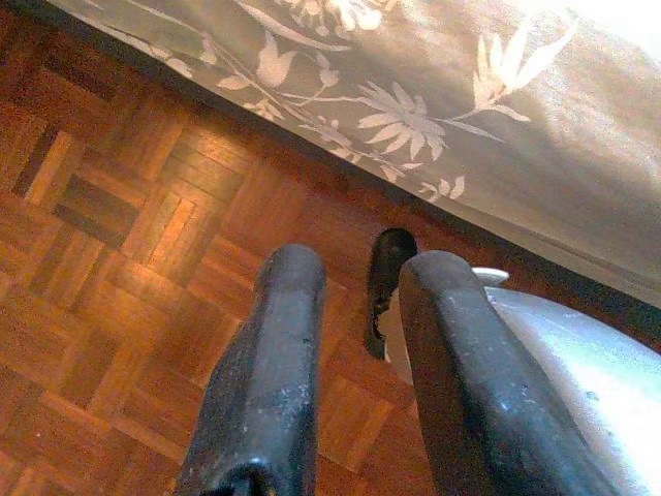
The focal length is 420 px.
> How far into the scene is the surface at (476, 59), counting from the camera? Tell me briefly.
Its depth is about 24.6 cm.
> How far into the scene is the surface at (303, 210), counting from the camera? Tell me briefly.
Its depth is about 65.8 cm.
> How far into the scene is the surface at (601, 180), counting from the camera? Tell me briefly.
Its depth is about 26.8 cm.
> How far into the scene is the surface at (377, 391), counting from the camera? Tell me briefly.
Its depth is about 67.0 cm.
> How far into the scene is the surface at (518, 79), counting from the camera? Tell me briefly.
Its depth is about 24.4 cm.
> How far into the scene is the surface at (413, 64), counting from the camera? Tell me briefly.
Its depth is about 26.3 cm.
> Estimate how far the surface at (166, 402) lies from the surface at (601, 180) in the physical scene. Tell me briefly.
I'd say 67.6 cm.
